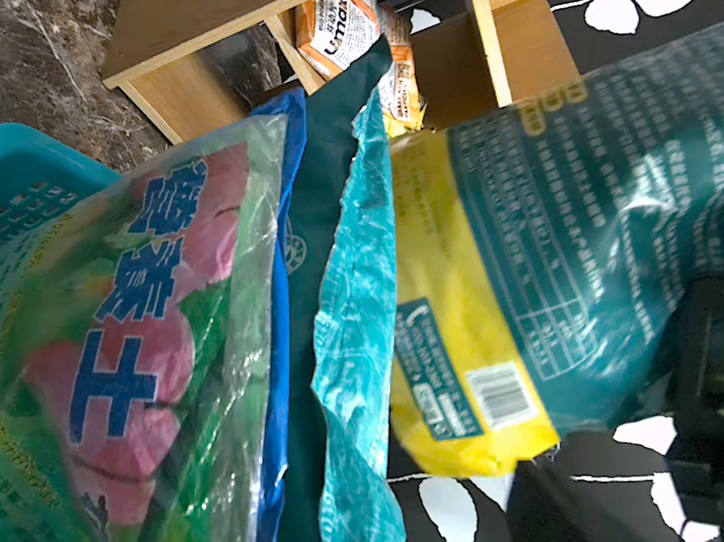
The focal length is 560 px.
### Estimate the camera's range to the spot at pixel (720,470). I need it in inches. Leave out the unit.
12.6

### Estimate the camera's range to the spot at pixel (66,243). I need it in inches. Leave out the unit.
7.1

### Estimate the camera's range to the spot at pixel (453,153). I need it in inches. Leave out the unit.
11.9

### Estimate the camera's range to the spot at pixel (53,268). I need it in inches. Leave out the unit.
6.8

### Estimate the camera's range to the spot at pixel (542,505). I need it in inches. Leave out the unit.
4.2

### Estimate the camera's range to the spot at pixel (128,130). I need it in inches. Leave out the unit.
18.5

